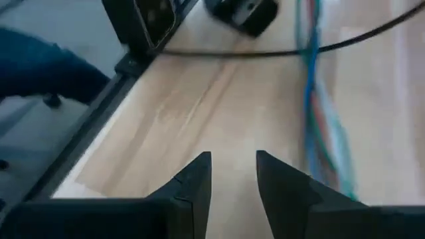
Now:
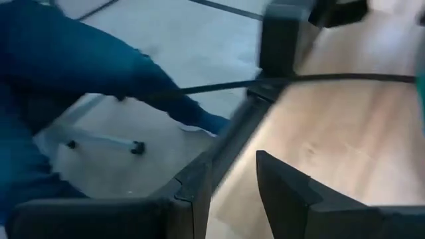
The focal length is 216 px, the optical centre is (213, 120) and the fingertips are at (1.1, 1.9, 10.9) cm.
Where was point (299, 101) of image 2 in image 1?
[160, 72]
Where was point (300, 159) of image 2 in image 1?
[154, 120]
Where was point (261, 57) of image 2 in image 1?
[118, 35]
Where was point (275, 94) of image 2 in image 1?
[140, 70]
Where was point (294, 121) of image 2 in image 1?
[153, 89]
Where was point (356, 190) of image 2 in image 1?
[194, 139]
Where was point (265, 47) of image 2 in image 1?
[116, 25]
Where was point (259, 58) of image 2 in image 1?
[117, 36]
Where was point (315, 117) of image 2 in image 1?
[171, 84]
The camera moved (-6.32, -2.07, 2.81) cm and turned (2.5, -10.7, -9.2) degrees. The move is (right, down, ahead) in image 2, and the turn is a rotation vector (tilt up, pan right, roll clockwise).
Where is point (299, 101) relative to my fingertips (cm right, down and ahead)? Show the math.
Same point in image 1: (160, 72)
Lens distortion: small
With the camera's turn undone = (160, 72) rotated by (-2.5, 10.7, 9.2) degrees = (209, 78)
Parallax in x = 209 - 299 = -90 px
Pixels from centre = 209 - 213 = -4 px
Depth = (focal length × move right - pixels from centre × move ahead) / parallax = (216 × (-6.32) - (-4) × 2.81) / (-90) = (-1365.12 - (-11.24)) / (-90) = -1353.88 / (-90) = 15.0 cm
Right of the camera = (x - centre x) × depth / focal length = (299 - 213) × 15.0 / 216 = 6.0 cm
Down from the camera = (y - centre y) × depth / focal length = (101 - 120) × 15.0 / 216 = -1.3 cm
From the fingertips = (right, down, depth) - fingertips = (6.0, -1.3, 15.0) - (1.1, 1.9, 10.9) = (4.9, -3.2, 4.1) cm
Between the fingers? no
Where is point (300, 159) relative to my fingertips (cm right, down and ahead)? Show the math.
Same point in image 1: (154, 120)
Lens distortion: small
With the camera's turn undone = (154, 120) rotated by (-2.5, 10.7, 9.2) degrees = (196, 123)
Parallax in x = 196 - 300 = -104 px
Pixels from centre = 196 - 213 = -17 px
Depth = (focal length × move right - pixels from centre × move ahead) / parallax = (216 × (-6.32) - (-17) × 2.81) / (-104) = (-1365.12 - (-47.77)) / (-104) = -1317.35 / (-104) = 12.7 cm
Right of the camera = (x - centre x) × depth / focal length = (300 - 213) × 12.7 / 216 = 5.1 cm
Down from the camera = (y - centre y) × depth / focal length = (159 - 120) × 12.7 / 216 = 2.3 cm
From the fingertips = (right, down, depth) - fingertips = (5.1, 2.3, 12.7) - (1.1, 1.9, 10.9) = (4.0, 0.4, 1.8) cm
Between the fingers? no
